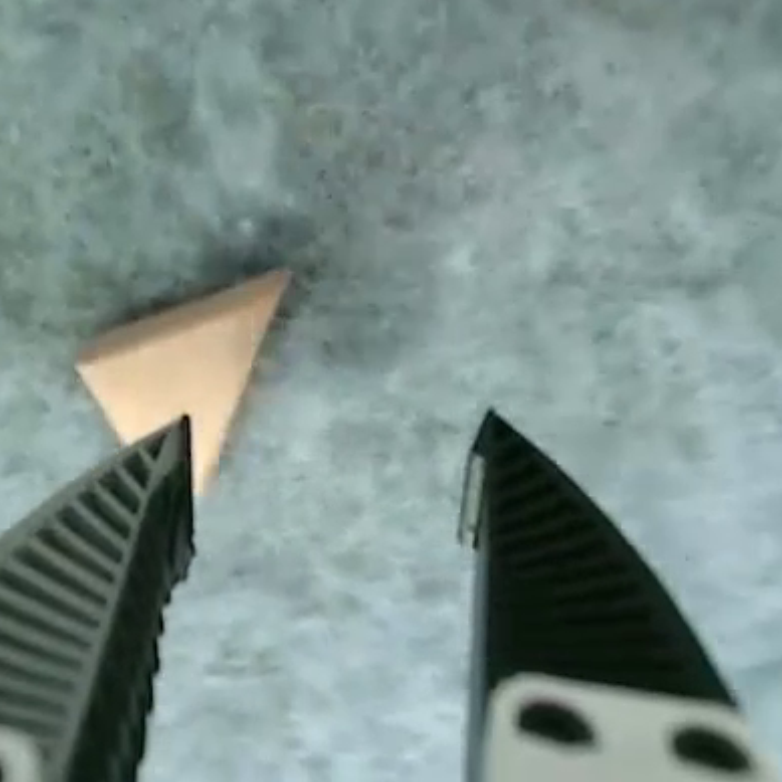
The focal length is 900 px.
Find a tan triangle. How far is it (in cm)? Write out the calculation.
Pixel: (183, 360)
Endpoints: (109, 330), (248, 383)
Span in the image = sqrt((248 - 109)**2 + (383 - 330)**2) = 149 px
Actual span ~ 2.4 cm
Depth = focal length * actual span / span in the image = 900 * 2.4 / 149 = 14.5 cm
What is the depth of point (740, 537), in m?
0.16
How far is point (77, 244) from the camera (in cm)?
14.4
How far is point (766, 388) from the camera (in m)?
0.15
